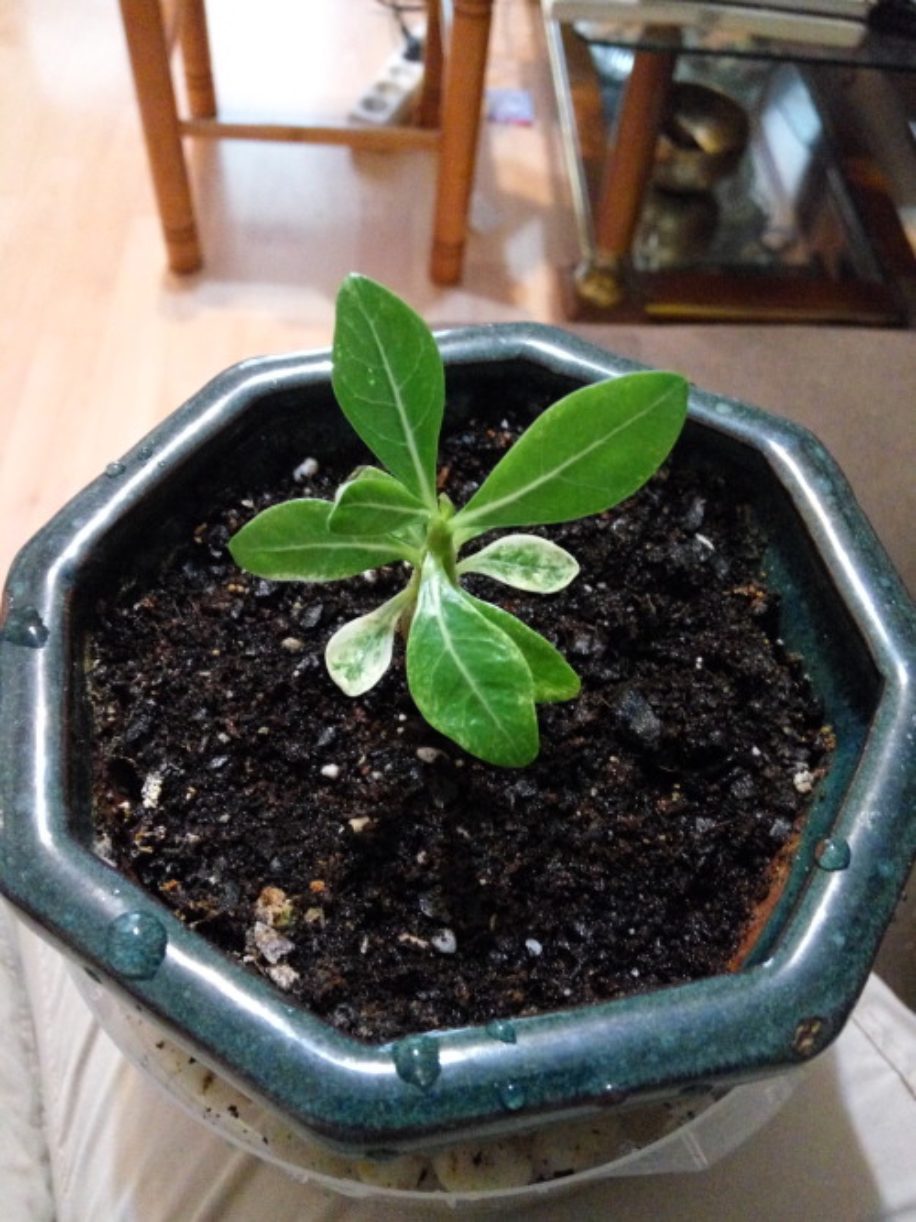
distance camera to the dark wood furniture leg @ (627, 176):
5.9 feet
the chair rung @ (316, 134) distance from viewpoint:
6.2 feet
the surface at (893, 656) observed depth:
2.9 feet
